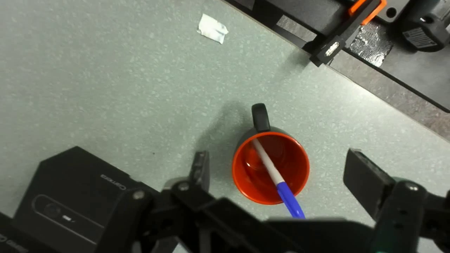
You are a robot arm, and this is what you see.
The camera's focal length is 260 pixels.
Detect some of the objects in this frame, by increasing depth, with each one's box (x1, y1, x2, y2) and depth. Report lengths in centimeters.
1. blue and white marker: [252, 138, 305, 219], 29.7 cm
2. black and orange clamp: [303, 0, 387, 66], 31.0 cm
3. black camera box: [12, 147, 148, 253], 33.3 cm
4. crumpled white paper: [197, 14, 229, 44], 35.6 cm
5. orange and black mug: [232, 103, 310, 205], 35.9 cm

